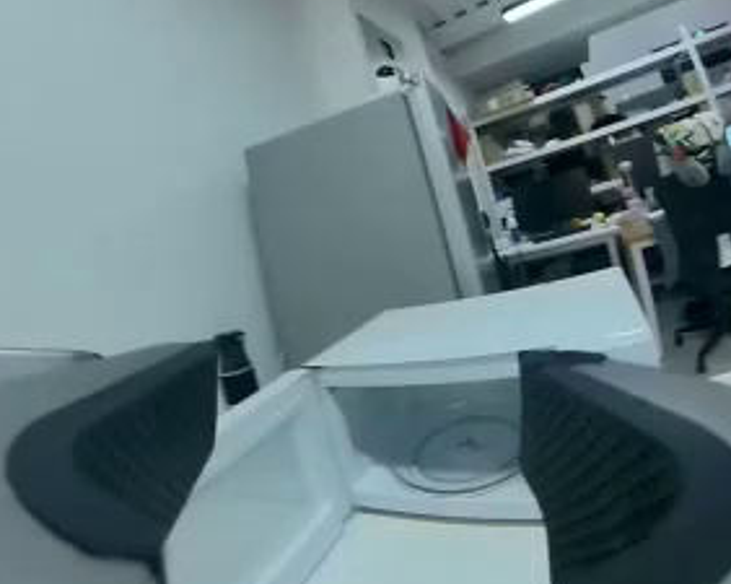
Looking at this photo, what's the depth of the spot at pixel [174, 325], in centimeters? 95.6 cm
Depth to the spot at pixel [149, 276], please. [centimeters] 90.9 cm
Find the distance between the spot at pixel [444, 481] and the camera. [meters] 0.595 m
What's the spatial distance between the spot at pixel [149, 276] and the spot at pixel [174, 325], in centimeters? 13.8 cm
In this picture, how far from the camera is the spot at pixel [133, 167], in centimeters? 87.8 cm
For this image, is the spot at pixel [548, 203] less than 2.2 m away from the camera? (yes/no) no
